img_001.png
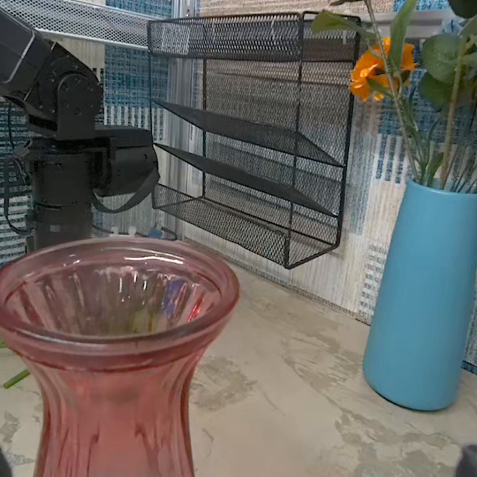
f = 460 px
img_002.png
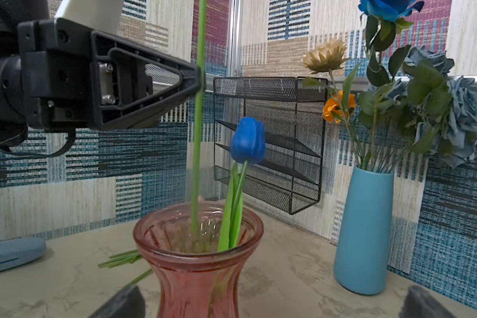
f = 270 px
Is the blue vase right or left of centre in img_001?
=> right
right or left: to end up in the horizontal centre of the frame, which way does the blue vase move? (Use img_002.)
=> left
